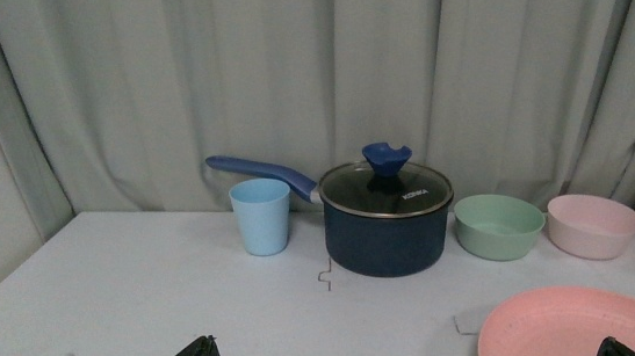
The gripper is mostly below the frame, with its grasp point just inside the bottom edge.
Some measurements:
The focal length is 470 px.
how far is the pink plate @ (540, 340) in front of gripper along the direction its pointing
Report lengths in centimetres. Use a full sentence. Answer: Only counting the approach direction, the pink plate @ (540, 340) is forward of the fingertip plane by 26.8 centimetres.
If I wanted my jaws lined up with the pink plate @ (540, 340), how far would I slide sideways? Report lengths in centimetres. Use a full sentence. Answer: The horizontal offset in the image from the tool tip to the pink plate @ (540, 340) is 17.3 centimetres to the right.
In this camera frame, is the pink plate @ (540, 340) above or below where the gripper is pointing, i.e. should it move up or down? Use a full sentence. Answer: To point right at the pink plate @ (540, 340), the image-frame shift for the gripper is down.
